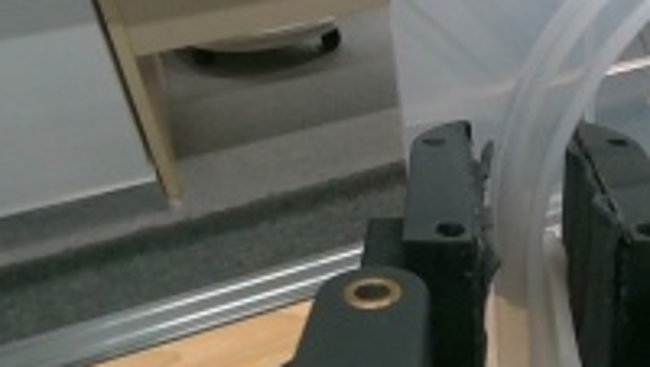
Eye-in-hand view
How much distance separates the camera from the surface at x=349, y=138? Measure in metres.
Answer:
1.61 meters
Please report how much more distance separates the camera from the surface at x=108, y=199 than from the surface at x=453, y=345. Measure in metres.
Answer:
1.39 meters
need distance the surface at x=196, y=30 to the surface at x=108, y=199
Measure in metres.
Answer:
0.39 meters
What's the range from the camera to the surface at x=24, y=4? Measure in metres.
Answer:
1.21 meters
distance camera the surface at x=251, y=17
Measure in metres.
Answer:
1.33 meters
Estimate the distance between the camera and the surface at x=43, y=131. Measure in metres.
Answer:
1.35 meters
What's the distance to the surface at x=196, y=30 from the camera position? Measure in metres.
Answer:
1.32 meters
If you stretched a string from the surface at x=453, y=345 straight to the surface at x=24, y=4, how long would it be? Measure in metres.
Answer:
1.27 meters
